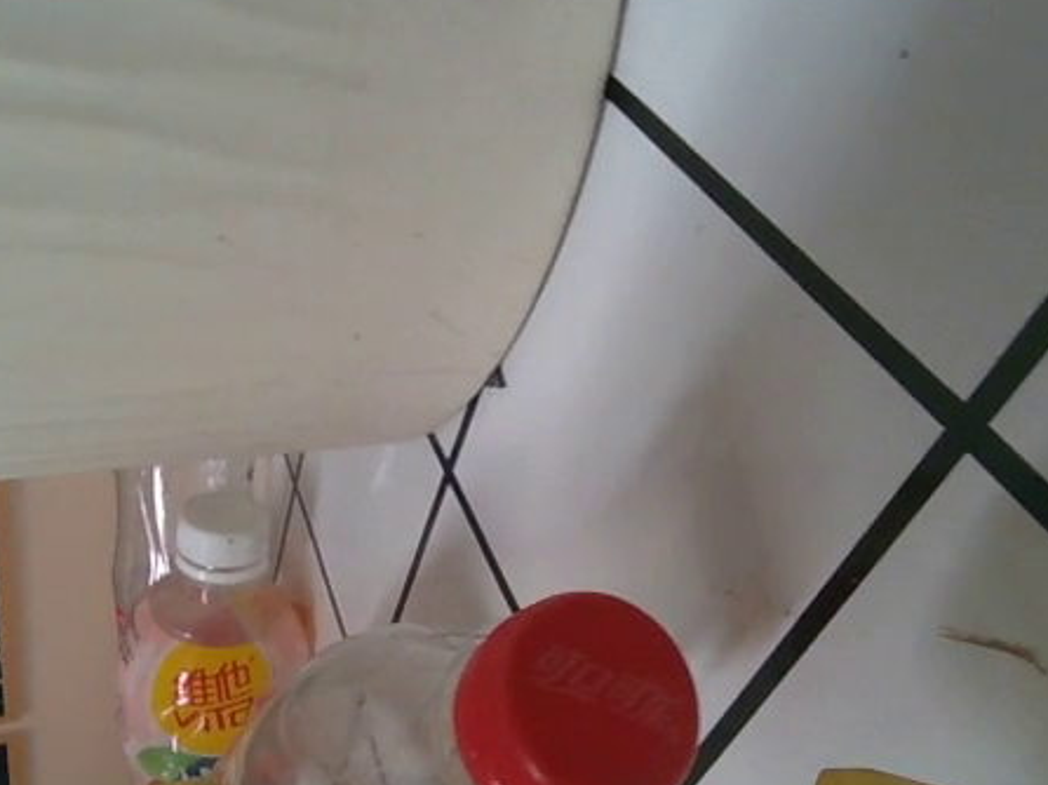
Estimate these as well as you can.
**Question:** The red cap located at (x=574, y=696) stays where it is. Does the white cap located at (x=224, y=532) need to be moved left or right to reach it?
**Answer:** right

**Question:** Horizontally in the image, is the red cap located at (x=574, y=696) on the left or the right of the bottle located at (x=219, y=642)?
**Answer:** right

**Question:** If the gripper fingers can only open to 1.5 centimetres, is the white cap located at (x=224, y=532) too wide to fit between them?
**Answer:** Yes.

